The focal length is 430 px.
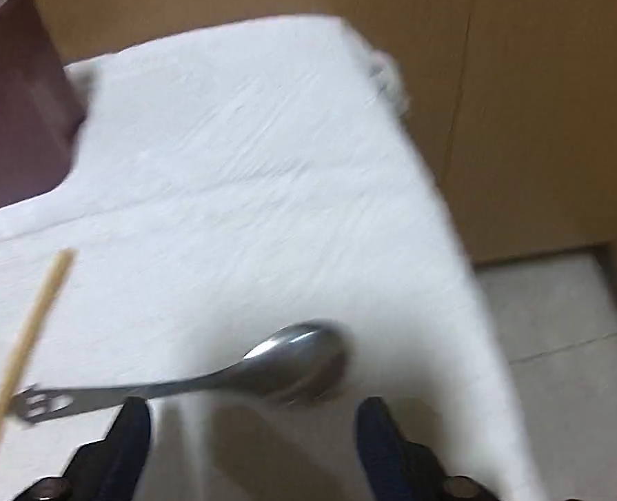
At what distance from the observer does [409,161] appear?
0.19 m

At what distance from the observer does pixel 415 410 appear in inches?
5.11

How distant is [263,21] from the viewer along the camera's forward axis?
288mm

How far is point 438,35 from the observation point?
31.8 cm

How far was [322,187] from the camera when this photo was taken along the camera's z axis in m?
0.18

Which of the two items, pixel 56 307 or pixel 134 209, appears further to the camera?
pixel 134 209

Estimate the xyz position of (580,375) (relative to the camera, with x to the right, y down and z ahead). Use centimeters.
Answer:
(48.6, 19.9, 60.9)

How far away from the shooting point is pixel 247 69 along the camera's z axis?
24.8 centimetres

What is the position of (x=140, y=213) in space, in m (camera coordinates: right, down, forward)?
(-0.077, -0.018, 0.184)

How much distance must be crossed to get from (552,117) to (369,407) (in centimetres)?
43.7

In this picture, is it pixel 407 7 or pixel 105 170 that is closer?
pixel 105 170

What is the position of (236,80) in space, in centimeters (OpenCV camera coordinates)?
(-4.1, -10.4, 24.0)

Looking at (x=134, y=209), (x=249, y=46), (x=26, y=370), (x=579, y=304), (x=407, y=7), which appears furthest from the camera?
(x=579, y=304)

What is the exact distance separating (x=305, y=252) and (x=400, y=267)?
38 millimetres

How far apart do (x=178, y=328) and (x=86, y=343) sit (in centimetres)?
4.0

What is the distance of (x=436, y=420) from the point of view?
128 mm

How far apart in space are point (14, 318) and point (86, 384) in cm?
5.7

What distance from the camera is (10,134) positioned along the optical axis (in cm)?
16.7

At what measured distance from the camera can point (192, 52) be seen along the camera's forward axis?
26.8 centimetres

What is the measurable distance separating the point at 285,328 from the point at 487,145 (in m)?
0.38

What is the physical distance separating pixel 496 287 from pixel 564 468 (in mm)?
339

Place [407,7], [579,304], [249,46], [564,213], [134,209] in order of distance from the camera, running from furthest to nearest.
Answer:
[579,304] → [564,213] → [407,7] → [249,46] → [134,209]

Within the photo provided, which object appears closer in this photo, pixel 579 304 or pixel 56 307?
pixel 56 307
